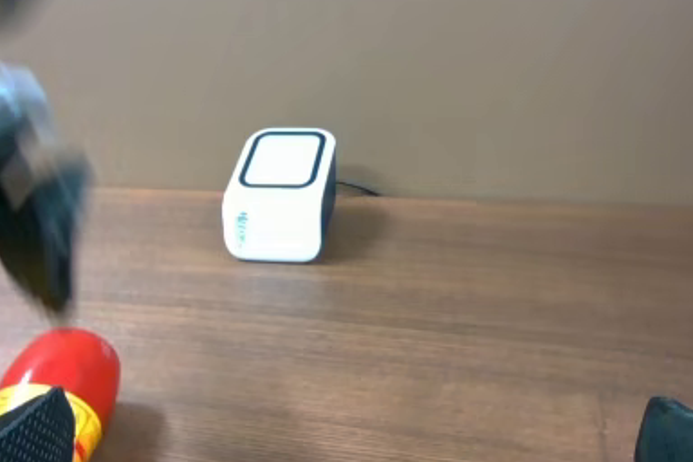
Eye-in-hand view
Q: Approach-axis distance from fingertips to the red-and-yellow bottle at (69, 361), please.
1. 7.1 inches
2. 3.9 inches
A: 1
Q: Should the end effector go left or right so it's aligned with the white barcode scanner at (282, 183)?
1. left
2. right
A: 1
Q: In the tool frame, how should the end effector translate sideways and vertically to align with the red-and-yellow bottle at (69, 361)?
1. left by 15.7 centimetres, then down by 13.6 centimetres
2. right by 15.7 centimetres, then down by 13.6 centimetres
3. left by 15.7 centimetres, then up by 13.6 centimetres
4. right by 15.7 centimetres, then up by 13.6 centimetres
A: 1
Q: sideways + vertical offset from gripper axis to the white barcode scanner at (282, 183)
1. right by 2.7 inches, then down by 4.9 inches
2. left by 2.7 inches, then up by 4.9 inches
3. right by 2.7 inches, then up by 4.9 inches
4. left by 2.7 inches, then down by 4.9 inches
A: 4
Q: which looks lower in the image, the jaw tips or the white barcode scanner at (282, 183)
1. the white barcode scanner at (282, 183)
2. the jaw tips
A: 2
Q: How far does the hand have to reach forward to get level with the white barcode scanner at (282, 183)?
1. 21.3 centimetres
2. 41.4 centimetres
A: 2
